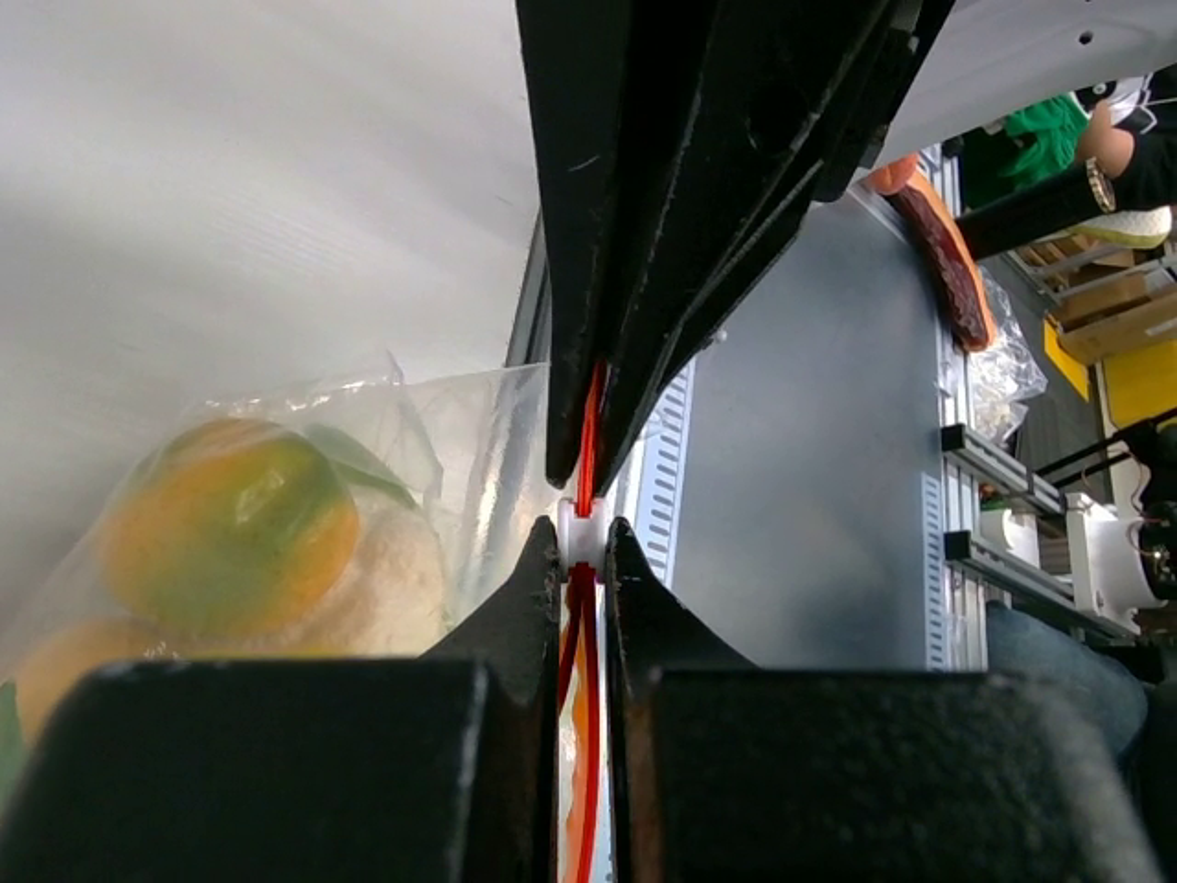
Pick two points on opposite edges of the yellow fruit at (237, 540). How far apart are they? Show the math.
Physical span: about 9.3 cm
Edge pixels: (146, 464), (314, 604)
Span in pixels = sqrt((314 - 146)^2 + (604 - 464)^2) = 219 px
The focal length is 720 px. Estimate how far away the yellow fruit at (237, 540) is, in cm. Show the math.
Depth = focal length * physical span / span in pixels = 720 * 9.3 / 219 = 30.6 cm
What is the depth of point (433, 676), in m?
0.034
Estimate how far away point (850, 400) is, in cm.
67.9
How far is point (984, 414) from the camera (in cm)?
97.4
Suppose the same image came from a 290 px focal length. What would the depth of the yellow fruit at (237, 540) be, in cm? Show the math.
Depth = focal length * physical span / span in pixels = 290 * 9.3 / 219 = 12.3 cm
